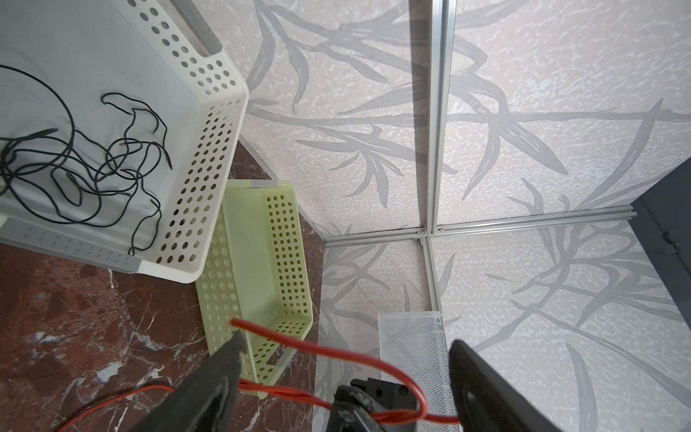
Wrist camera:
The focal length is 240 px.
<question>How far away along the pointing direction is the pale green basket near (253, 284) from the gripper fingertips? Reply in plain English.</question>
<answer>Around 30.8 centimeters forward.</answer>
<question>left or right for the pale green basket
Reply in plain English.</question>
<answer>Going by the photo, left.</answer>
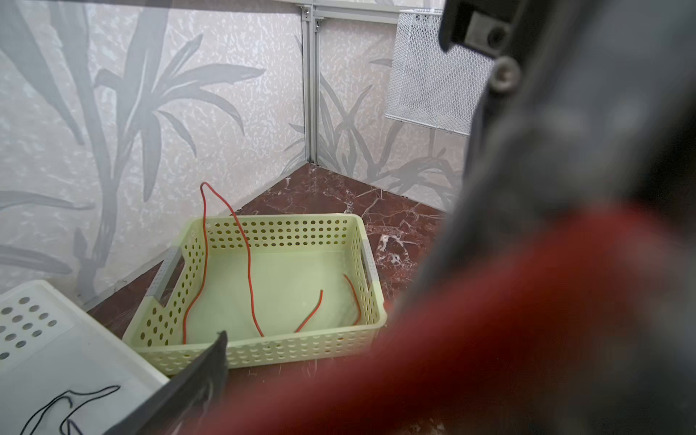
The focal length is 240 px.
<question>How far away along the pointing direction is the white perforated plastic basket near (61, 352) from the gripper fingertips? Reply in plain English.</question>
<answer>Around 15.1 centimeters forward.</answer>
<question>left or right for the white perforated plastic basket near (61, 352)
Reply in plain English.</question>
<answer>Going by the photo, left.</answer>
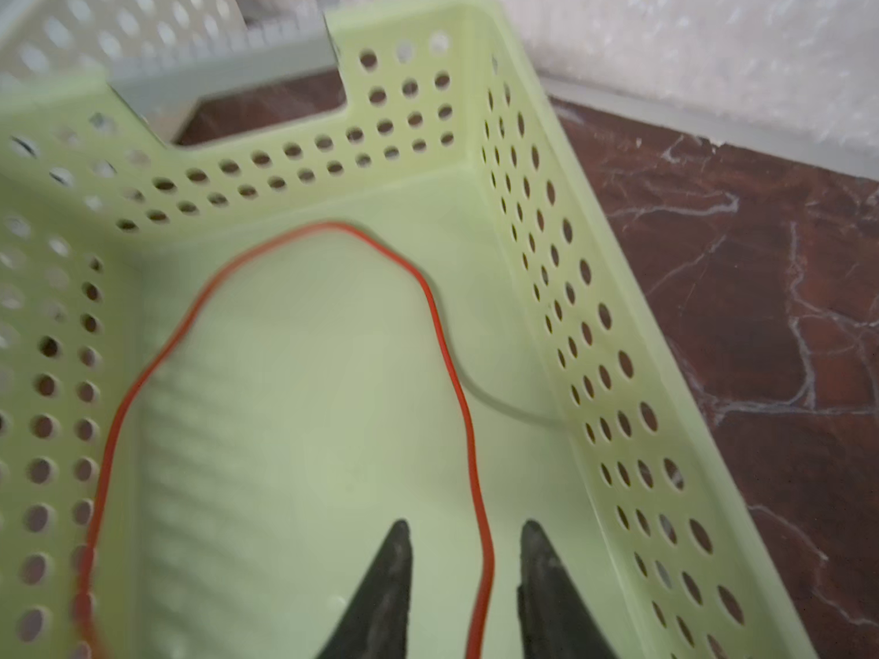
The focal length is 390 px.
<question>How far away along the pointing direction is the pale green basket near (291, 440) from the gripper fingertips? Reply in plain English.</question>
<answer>Around 7.1 centimeters forward.</answer>
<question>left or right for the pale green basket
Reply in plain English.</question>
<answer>Going by the photo, left.</answer>
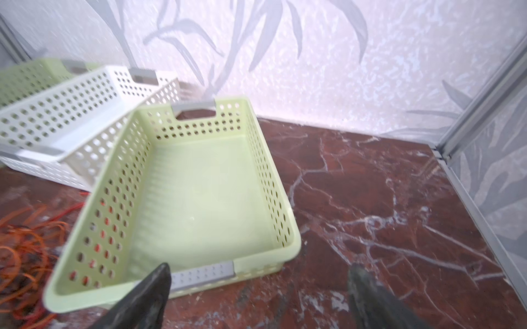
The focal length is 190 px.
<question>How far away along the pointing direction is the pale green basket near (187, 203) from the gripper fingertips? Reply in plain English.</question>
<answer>Around 17.4 centimeters forward.</answer>
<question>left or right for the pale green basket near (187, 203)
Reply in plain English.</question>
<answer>Going by the photo, left.</answer>
